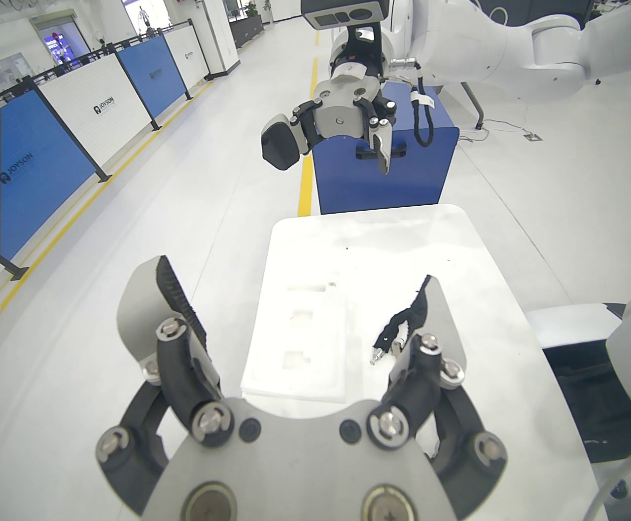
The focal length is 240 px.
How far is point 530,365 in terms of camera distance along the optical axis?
1.366 feet

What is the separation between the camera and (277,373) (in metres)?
0.458

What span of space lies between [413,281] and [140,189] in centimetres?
288.4

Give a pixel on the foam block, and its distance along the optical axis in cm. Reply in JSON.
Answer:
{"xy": [296, 345], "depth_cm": 49.2}

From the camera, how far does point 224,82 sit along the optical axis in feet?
15.497

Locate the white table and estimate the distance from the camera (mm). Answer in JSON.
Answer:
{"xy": [374, 237], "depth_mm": 689}

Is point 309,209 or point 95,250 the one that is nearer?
point 309,209

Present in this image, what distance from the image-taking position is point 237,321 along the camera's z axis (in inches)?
49.81

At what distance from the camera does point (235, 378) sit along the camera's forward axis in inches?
42.48

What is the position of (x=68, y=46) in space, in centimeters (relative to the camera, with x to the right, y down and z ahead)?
(-384.3, -359.9, 332.3)

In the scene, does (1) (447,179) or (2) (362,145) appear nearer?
(2) (362,145)

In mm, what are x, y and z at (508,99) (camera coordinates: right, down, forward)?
(2291, -1820, 2401)

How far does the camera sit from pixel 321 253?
2.240ft

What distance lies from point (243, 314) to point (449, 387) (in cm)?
129.2

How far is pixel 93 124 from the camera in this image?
2.658 meters

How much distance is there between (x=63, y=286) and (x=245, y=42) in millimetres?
7445

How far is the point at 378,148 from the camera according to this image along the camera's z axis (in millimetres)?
223

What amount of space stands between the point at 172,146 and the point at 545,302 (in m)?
3.932

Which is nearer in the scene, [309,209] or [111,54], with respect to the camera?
[309,209]
